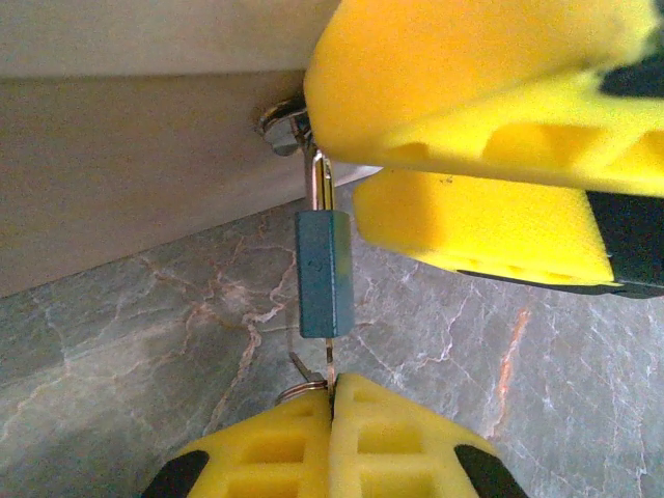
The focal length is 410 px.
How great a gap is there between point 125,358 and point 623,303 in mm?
267

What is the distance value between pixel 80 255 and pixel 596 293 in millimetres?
126

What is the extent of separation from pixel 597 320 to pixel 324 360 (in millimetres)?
173

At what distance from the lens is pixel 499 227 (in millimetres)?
98

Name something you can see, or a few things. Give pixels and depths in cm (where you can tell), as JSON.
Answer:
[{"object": "key ring", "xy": [295, 392]}, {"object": "blue padlock", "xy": [324, 272], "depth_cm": 8.1}, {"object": "metal hasp", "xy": [283, 123], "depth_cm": 7.4}]

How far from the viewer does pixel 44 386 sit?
0.090 m

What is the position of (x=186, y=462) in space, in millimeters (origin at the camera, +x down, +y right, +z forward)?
(32, -21, 61)

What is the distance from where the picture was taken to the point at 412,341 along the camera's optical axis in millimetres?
148

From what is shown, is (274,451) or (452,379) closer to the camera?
(274,451)

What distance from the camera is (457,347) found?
0.517 feet

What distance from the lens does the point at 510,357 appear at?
0.560ft

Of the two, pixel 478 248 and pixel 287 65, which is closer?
pixel 287 65

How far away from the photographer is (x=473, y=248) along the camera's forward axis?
0.097 m

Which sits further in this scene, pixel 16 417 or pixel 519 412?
pixel 519 412

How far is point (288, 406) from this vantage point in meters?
0.079

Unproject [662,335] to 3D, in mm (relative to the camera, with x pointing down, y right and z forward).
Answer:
(52, 205, 247)

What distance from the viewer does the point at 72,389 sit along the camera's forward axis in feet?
0.301

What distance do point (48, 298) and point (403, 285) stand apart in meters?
0.114
